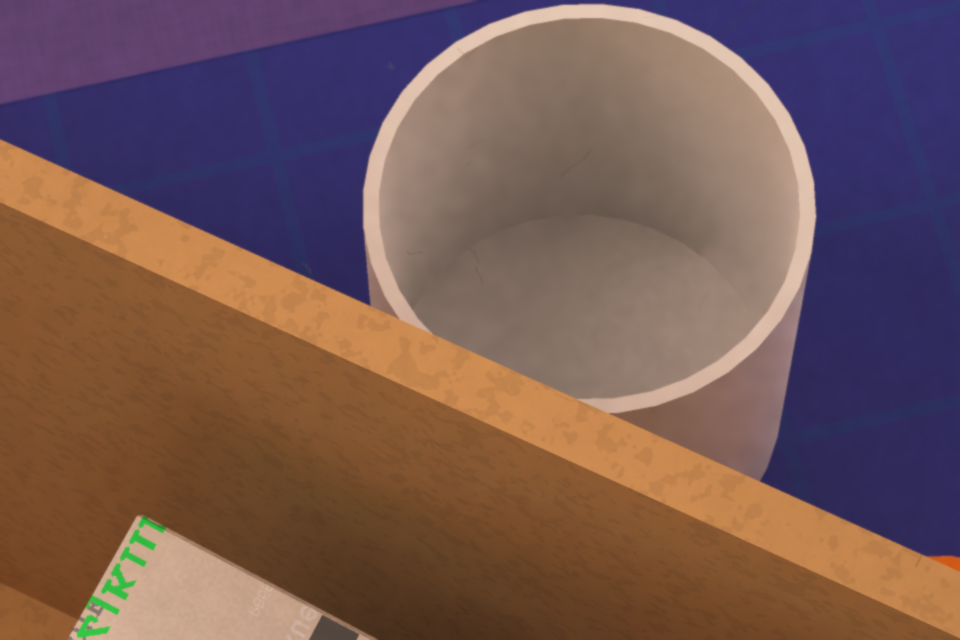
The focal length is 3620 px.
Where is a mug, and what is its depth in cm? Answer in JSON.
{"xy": [602, 220], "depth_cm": 79.0}
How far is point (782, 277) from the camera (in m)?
0.73
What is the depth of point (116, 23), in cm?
158.0
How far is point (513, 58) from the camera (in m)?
0.72
